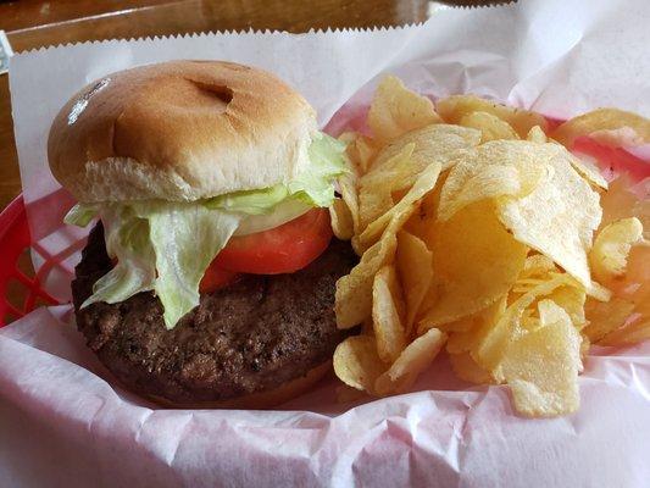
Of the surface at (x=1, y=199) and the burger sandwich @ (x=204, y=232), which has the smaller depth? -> burger sandwich @ (x=204, y=232)
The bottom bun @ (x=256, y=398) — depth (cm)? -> 42.0
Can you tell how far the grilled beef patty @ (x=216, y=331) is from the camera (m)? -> 0.423
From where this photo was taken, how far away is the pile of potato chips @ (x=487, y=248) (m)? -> 0.416
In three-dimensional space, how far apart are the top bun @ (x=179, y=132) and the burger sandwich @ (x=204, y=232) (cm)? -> 3.9
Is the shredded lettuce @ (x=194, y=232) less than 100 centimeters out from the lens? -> yes
